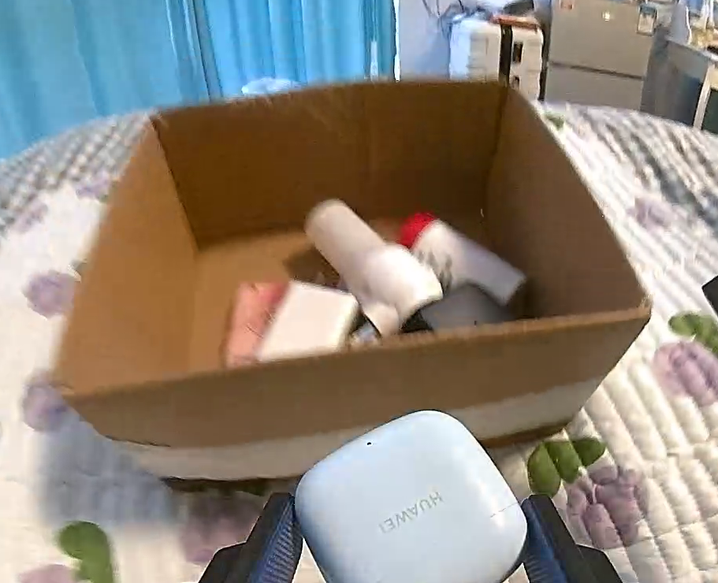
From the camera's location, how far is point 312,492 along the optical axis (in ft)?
0.325

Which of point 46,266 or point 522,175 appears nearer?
point 522,175

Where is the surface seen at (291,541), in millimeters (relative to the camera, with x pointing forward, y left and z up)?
(101, 17, -57)

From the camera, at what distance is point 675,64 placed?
151.1 centimetres

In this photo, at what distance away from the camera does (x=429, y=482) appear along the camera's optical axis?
97mm

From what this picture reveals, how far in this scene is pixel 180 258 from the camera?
29.0 centimetres

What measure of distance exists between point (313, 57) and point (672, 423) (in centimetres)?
211.0

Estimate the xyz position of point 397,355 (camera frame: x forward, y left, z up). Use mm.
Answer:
(143, -11, -19)

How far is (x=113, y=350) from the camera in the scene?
0.189 meters

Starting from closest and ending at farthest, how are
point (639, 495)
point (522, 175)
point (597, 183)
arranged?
point (639, 495) < point (522, 175) < point (597, 183)

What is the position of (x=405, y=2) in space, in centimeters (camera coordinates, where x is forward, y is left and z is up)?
(173.7, -15.3, 120.2)

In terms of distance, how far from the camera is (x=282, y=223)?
0.333 m

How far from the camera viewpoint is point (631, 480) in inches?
7.62

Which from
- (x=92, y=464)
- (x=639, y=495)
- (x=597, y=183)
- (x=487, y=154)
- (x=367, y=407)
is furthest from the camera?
(x=597, y=183)

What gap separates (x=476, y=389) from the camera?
0.541 ft

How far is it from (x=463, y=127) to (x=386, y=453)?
24.1 centimetres

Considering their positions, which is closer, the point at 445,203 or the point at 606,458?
the point at 606,458

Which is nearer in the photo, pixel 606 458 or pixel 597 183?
pixel 606 458

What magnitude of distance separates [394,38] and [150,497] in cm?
204.2

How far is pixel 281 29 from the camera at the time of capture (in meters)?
1.920

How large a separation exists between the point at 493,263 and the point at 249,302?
142mm

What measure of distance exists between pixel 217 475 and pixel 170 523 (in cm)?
4.4

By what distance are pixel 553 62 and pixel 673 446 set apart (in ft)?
5.413
